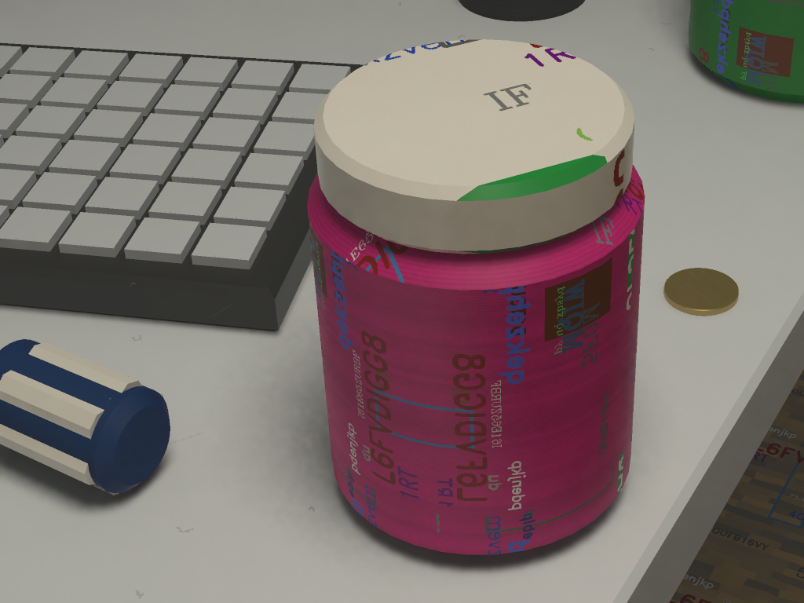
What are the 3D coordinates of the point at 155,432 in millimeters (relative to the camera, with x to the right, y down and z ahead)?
(-57, 30, 356)

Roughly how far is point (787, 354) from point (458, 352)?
0.462 feet

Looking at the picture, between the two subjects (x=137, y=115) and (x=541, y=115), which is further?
(x=137, y=115)

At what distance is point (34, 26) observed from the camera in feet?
1.869

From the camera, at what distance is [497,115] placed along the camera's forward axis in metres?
0.303

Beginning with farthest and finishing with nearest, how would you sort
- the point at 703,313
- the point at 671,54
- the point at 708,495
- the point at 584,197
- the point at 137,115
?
the point at 671,54 > the point at 137,115 > the point at 703,313 > the point at 708,495 > the point at 584,197

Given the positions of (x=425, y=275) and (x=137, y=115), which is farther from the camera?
(x=137, y=115)

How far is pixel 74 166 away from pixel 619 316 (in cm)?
20.2

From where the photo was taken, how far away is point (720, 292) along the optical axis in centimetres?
41.1

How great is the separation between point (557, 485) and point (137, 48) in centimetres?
29.0

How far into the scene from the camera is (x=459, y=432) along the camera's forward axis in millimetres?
311

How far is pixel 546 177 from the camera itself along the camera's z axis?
0.932ft

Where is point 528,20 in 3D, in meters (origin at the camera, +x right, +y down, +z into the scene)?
(0.045, -0.101, 0.553)

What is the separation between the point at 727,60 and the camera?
0.496 m

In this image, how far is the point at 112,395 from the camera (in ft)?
1.145

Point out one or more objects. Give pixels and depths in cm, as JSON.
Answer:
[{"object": "jar", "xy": [478, 291], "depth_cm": 29.1}]

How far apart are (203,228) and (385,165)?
0.146m

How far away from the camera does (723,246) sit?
1.418 ft
